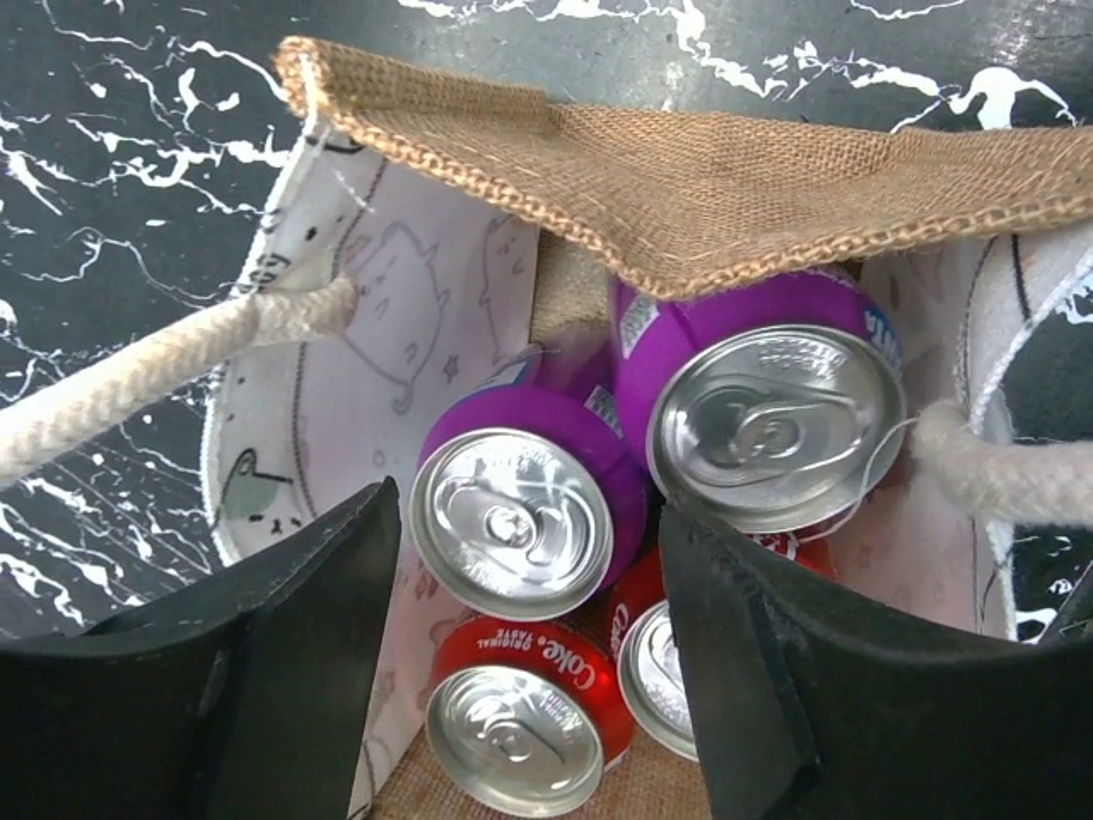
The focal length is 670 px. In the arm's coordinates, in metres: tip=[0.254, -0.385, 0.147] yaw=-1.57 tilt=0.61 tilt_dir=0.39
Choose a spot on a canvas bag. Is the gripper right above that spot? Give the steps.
Canvas bag: at (301, 368)
Where the gripper would land: (543, 473)
Gap right in the picture ≈ -0.054 m
Gap up in the picture ≈ 0.026 m
Picture right, in the arm's axes = (cos(yaw), sin(yaw)) = (cos(-1.57), sin(-1.57)) = (0.001, -1.000)
Picture up, in the arm's axes = (-sin(yaw), cos(yaw)) = (1.000, 0.001)
Move = gap right · picture right + gap up · picture up = -0.054 · (0.001, -1.000) + 0.026 · (1.000, 0.001) = (0.026, 0.054) m
New position = tip + move = (0.254, -0.385) + (0.026, 0.054) = (0.280, -0.331) m
Length of the move = √(0.026² + 0.054²) = 0.060 m
Lined up (within 0.02 m)? 0.060 ≥ 0.02, so no
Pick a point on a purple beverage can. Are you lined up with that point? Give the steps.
Purple beverage can: at (760, 400)
Where the gripper would land: (543, 473)
Gap right in the picture ≈ 0.048 m
Gap up in the picture ≈ 0.023 m
Picture right, in the arm's axes = (cos(yaw), sin(yaw)) = (cos(-1.57), sin(-1.57)) = (0.001, -1.000)
Picture up, in the arm's axes = (-sin(yaw), cos(yaw)) = (1.000, 0.001)
Move = gap right · picture right + gap up · picture up = 0.048 · (0.001, -1.000) + 0.023 · (1.000, 0.001) = (0.023, -0.048) m
New position = tip + move = (0.254, -0.385) + (0.023, -0.048) = (0.277, -0.433) m
Length of the move = √(0.023² + (-0.048)²) = 0.053 m
Lined up (within 0.02 m)? 0.053 ≥ 0.02, so no
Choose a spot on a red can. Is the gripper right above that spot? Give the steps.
Red can: at (530, 721)
Where the gripper would land: (543, 473)
Gap right in the picture ≈ -0.004 m
Gap up in the picture ≈ -0.078 m
Picture right, in the arm's axes = (cos(yaw), sin(yaw)) = (cos(-1.57), sin(-1.57)) = (0.001, -1.000)
Picture up, in the arm's axes = (-sin(yaw), cos(yaw)) = (1.000, 0.001)
Move = gap right · picture right + gap up · picture up = -0.004 · (0.001, -1.000) + (-0.078) · (1.000, 0.001) = (-0.078, 0.004) m
New position = tip + move = (0.254, -0.385) + (-0.078, 0.004) = (0.176, -0.381) m
Length of the move = √((-0.078)² + 0.004²) = 0.078 m
Lined up (within 0.02 m)? 0.078 ≥ 0.02, so no
